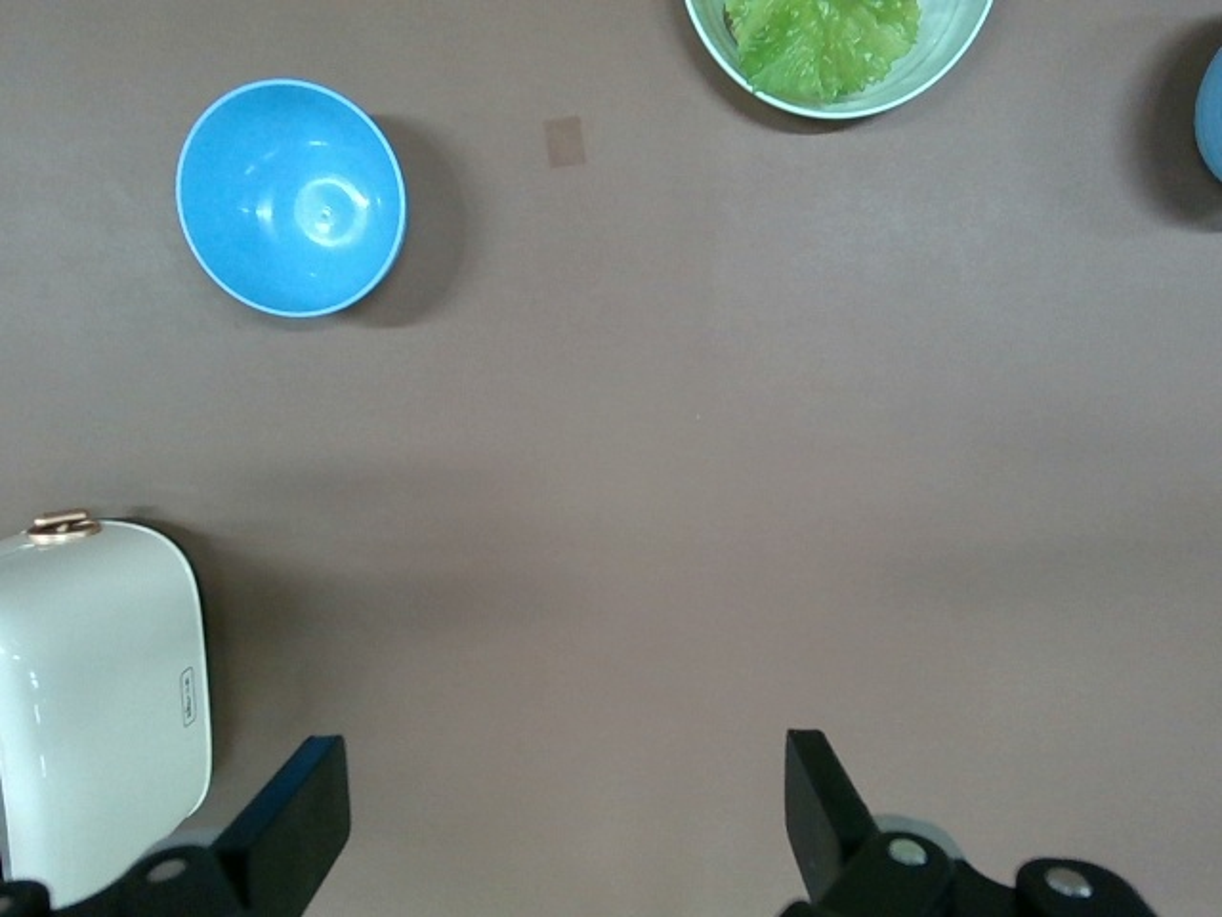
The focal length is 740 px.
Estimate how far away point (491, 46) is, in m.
0.470
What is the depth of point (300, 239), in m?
0.486
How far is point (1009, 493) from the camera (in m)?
0.524
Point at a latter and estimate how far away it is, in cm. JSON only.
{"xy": [293, 197], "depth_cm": 48.1}
